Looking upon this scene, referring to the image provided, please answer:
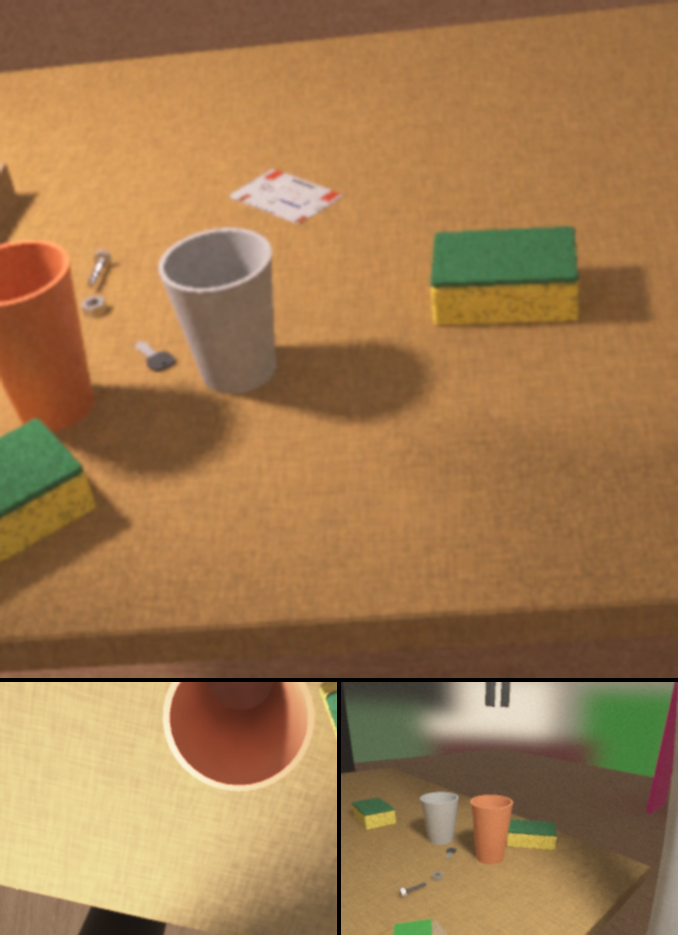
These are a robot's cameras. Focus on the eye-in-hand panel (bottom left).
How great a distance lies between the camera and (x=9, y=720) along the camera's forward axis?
386 mm

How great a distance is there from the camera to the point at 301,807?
0.383 metres

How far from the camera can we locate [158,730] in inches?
14.65

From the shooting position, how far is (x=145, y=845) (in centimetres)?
41.7

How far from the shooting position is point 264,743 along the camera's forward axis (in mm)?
294

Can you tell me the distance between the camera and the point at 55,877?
0.443 m

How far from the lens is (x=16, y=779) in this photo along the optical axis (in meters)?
0.407

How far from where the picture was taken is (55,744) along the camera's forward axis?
0.389 metres

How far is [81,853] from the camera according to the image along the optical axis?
42.9 cm
